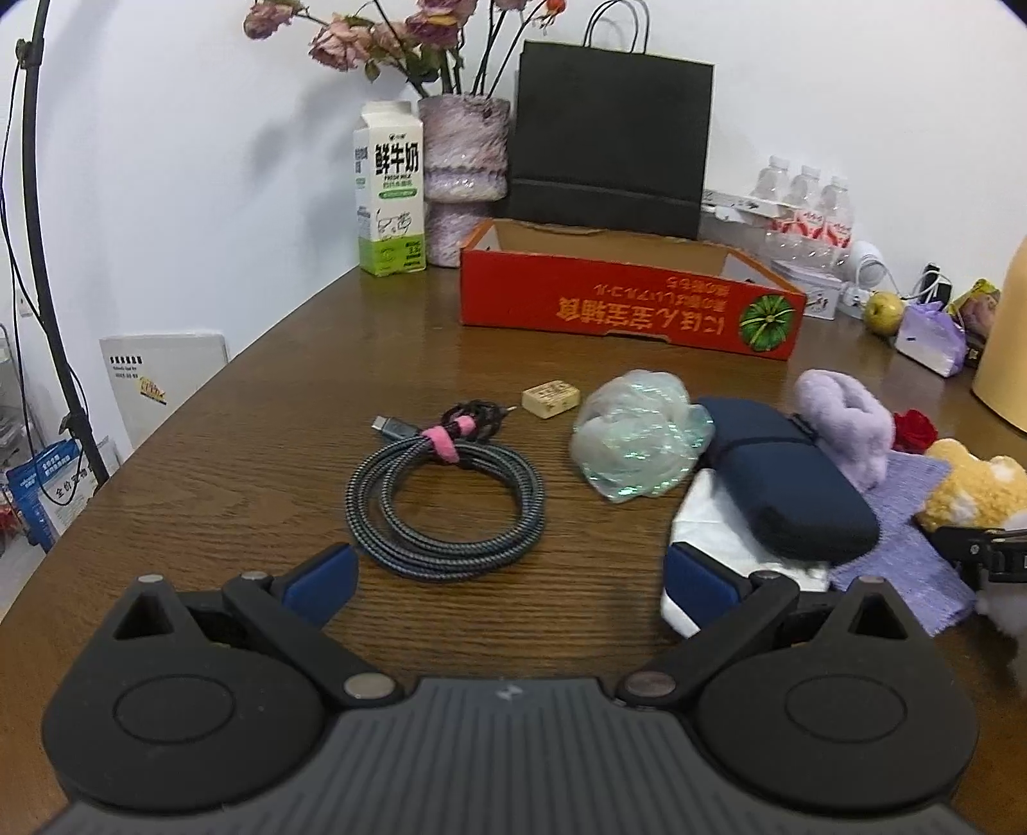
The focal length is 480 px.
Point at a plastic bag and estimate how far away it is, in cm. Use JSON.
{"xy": [640, 433], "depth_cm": 21.2}
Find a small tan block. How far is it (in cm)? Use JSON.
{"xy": [554, 398], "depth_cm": 29.3}
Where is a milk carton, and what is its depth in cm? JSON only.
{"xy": [390, 134], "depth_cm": 49.1}
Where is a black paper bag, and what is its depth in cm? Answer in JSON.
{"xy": [611, 134], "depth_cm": 51.9}
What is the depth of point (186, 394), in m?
0.880
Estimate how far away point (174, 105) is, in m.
0.567
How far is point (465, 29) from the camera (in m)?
0.529
